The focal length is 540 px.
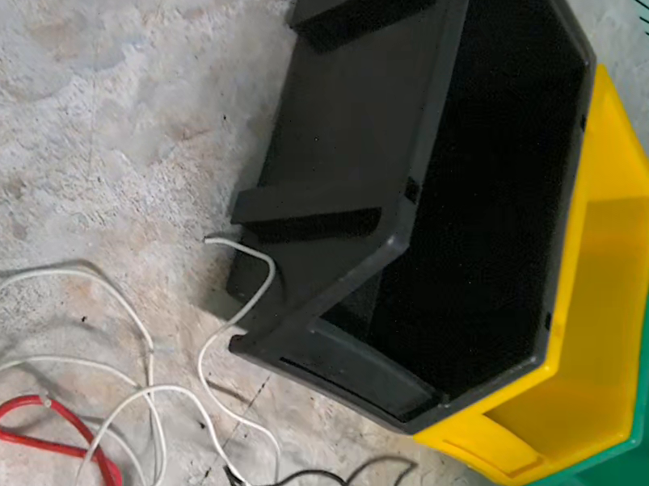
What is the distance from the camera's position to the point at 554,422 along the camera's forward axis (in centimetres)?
35.9

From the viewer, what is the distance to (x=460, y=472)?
0.384m

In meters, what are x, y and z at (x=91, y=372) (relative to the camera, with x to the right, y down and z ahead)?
(-0.080, 0.043, 0.175)

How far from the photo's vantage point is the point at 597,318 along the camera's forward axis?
14.69 inches

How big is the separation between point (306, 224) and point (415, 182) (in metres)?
0.040

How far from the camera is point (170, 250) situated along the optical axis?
0.205 metres

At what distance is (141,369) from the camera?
19.2 cm

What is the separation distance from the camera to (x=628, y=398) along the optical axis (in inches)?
13.78

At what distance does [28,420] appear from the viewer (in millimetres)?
155

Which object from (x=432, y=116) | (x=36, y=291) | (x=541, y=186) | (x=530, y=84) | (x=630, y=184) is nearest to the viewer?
(x=36, y=291)

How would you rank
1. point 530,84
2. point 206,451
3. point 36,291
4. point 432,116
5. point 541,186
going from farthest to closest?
point 530,84 → point 541,186 → point 206,451 → point 432,116 → point 36,291

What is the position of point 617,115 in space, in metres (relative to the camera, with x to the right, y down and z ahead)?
(0.131, -0.056, 0.331)

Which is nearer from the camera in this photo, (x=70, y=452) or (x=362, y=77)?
(x=70, y=452)

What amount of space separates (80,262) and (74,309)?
15mm

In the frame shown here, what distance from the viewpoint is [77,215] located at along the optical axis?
173mm

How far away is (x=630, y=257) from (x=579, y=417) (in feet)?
0.297

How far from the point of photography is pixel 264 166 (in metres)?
0.241

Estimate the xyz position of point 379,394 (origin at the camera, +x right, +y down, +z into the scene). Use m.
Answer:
(0.020, 0.061, 0.249)

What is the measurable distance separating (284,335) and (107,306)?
0.063m

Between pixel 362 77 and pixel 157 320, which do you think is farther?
pixel 362 77

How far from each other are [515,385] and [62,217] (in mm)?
199

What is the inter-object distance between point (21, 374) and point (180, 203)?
8.7cm

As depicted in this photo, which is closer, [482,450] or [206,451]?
[206,451]
